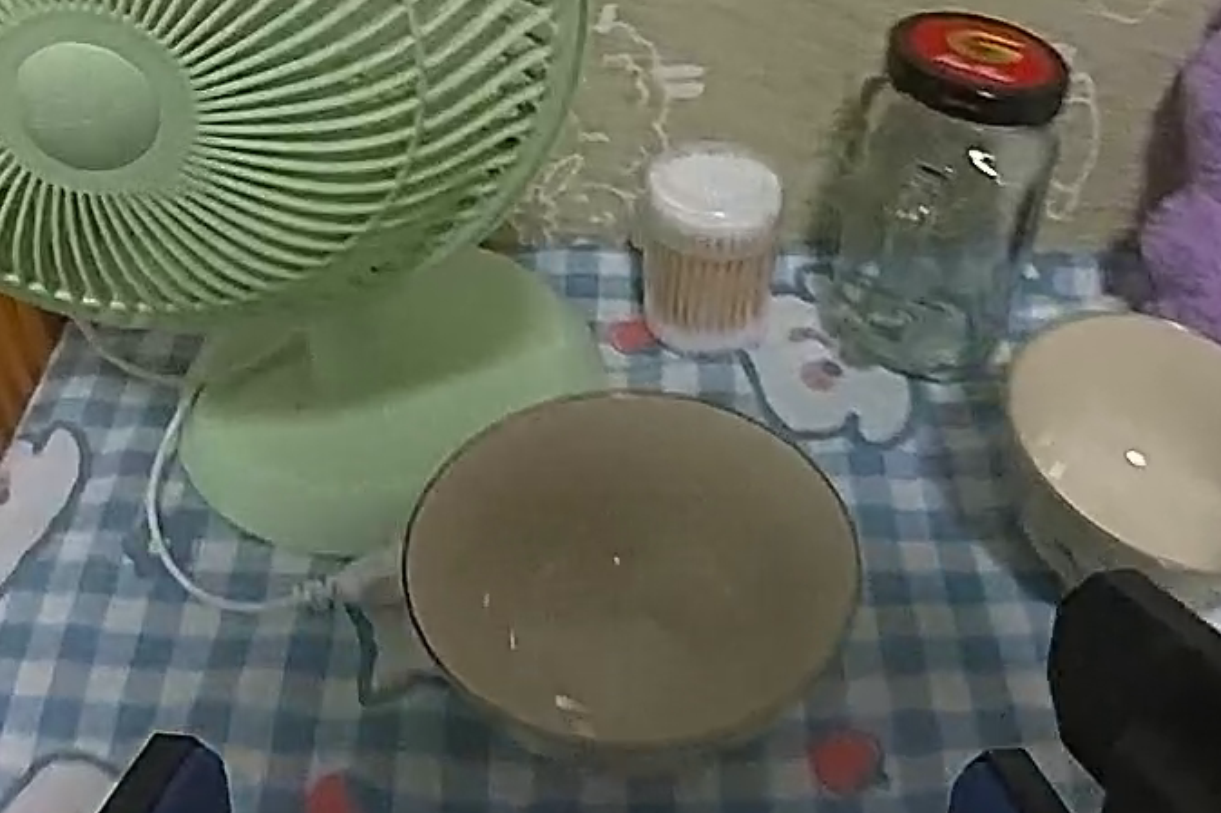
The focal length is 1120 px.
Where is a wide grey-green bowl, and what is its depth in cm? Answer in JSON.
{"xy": [633, 574], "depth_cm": 34.9}
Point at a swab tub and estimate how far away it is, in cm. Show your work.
Location: (712, 248)
Endpoints: (692, 352), (718, 147)
Size in pixels = √((718 - 692)² + (352 - 147)²) = 207 px
Real size ≈ 8.6 cm
Depth = focal length · real size / size in pixels = 1120 · 8.6 / 207 = 46.5 cm
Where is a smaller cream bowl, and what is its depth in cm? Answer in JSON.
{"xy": [1167, 468], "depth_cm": 37.9}
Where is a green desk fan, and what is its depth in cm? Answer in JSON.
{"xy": [173, 4], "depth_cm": 19.9}
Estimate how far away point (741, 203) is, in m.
0.426
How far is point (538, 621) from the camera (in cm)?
33.6
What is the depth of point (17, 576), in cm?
38.3
